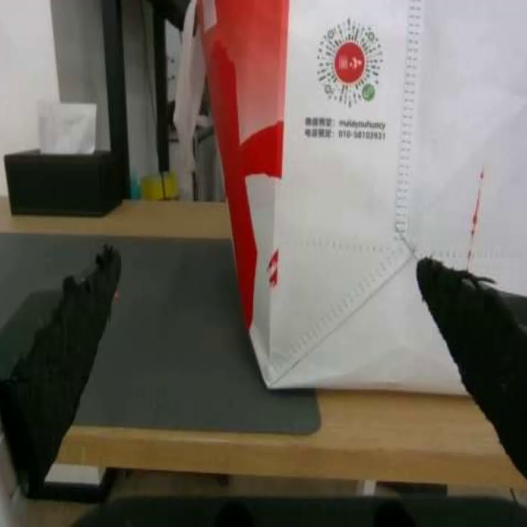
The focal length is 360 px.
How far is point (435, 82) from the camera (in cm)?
24.6
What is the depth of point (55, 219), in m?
0.724
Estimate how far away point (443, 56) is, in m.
0.243
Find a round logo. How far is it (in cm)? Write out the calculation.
Location: (349, 61)
Endpoints: (318, 62), (381, 62)
Size in the image = 381 − 318 = 63 px
True size ≈ 4.4 cm
Distance from the camera = focal length × true size / size in the image = 360 × 4.4 / 63 = 25.1 cm
